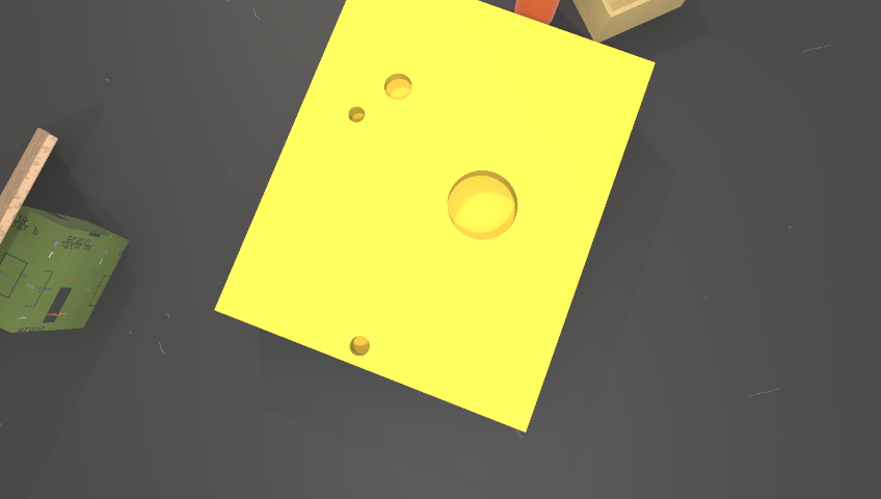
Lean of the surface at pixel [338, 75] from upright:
90 deg
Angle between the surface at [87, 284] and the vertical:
0 deg
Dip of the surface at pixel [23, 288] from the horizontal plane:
0 deg
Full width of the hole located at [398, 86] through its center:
16 millimetres
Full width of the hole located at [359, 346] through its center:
11 millimetres
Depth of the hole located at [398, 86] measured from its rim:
7 millimetres
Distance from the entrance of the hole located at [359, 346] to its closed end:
11 millimetres
